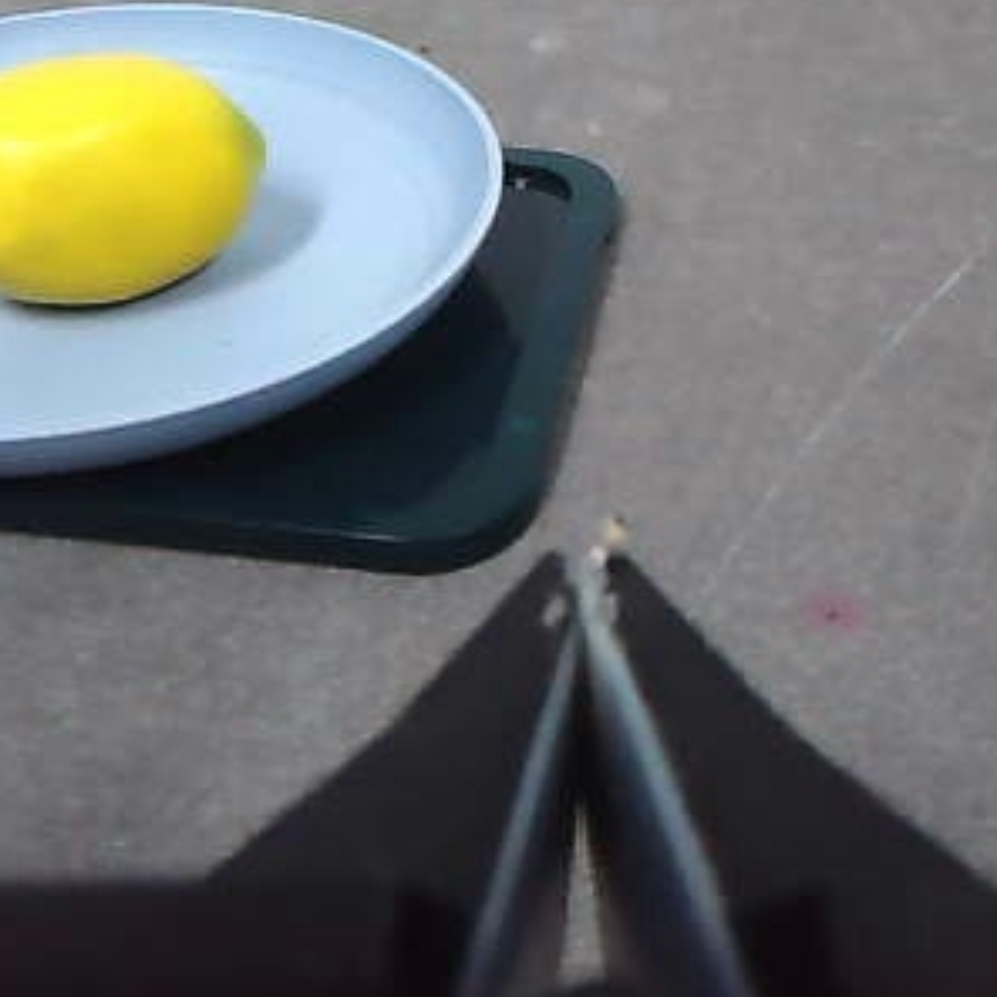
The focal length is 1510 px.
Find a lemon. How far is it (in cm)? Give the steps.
Pixel: (89, 180)
Edge pixels: (84, 55), (84, 304)
Apparent size = 304 - 55 = 249 px
Real size ~ 5.7 cm
Distance from the camera = focal length * real size / apparent size = 1510 * 5.7 / 249 = 34.6 cm
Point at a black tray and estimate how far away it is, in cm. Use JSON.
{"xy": [459, 442], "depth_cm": 32.3}
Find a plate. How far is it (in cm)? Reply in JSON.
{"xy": [392, 186], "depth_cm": 39.3}
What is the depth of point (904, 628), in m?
0.287
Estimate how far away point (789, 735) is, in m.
0.097
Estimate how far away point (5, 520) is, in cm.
30.7
